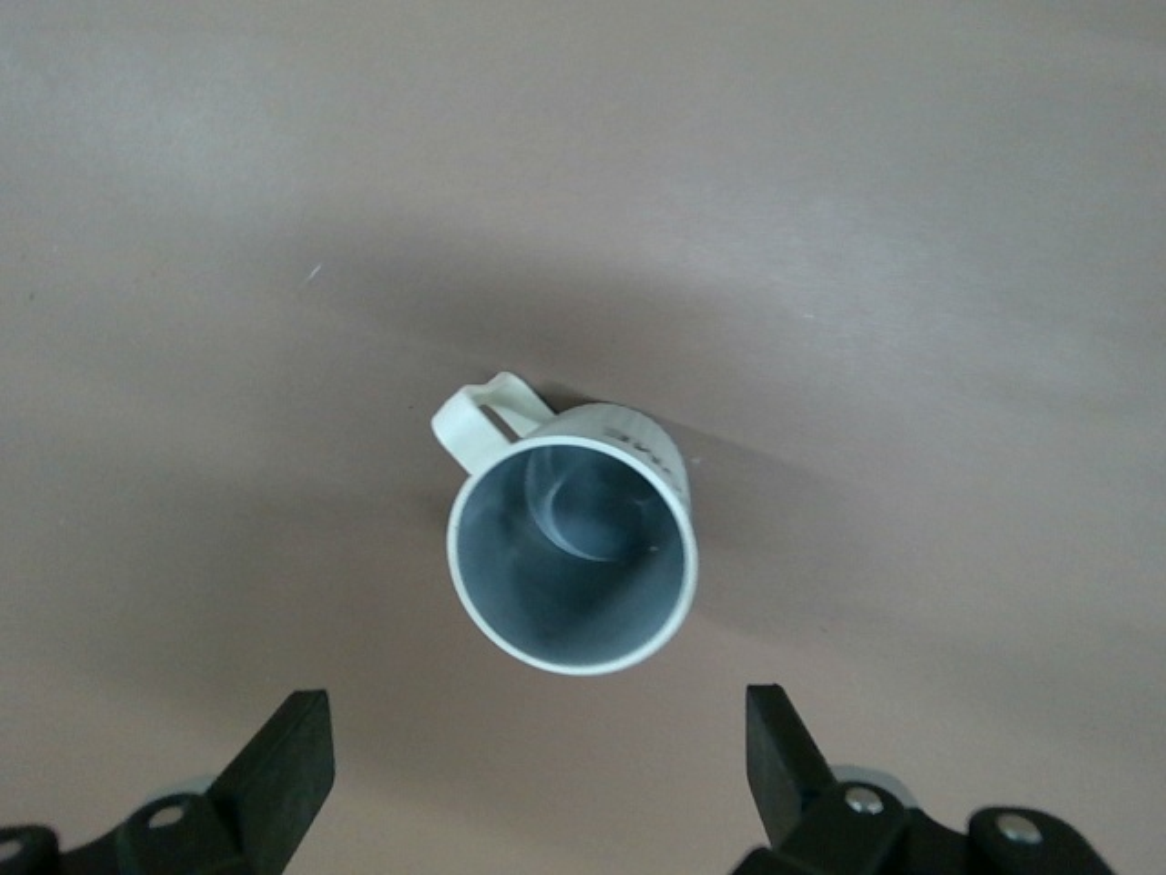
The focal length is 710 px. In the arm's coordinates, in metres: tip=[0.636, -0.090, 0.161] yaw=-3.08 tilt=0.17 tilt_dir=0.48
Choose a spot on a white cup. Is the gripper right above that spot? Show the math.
White cup: at (572, 542)
Spot straight below the gripper: (615, 506)
Error right in the picture ≈ -0.020 m
Error up in the picture ≈ -0.018 m
Picture right, in the arm's axes = (cos(yaw), sin(yaw)) = (cos(-3.08), sin(-3.08)) = (-0.998, -0.062)
Picture up, in the arm's axes = (-sin(yaw), cos(yaw)) = (0.062, -0.998)
Move = error right × picture right + error up × picture up = -0.020 × (-0.998, -0.062) + (-0.018) × (0.062, -0.998) = (0.019, 0.019) m
Target = tip + move = (0.636, -0.090) + (0.019, 0.019) = (0.655, -0.071) m
Distance to move = √(0.019² + 0.019²) = 0.027 m
Lined up (within 0.02 m)? 0.027 ≥ 0.02, so no
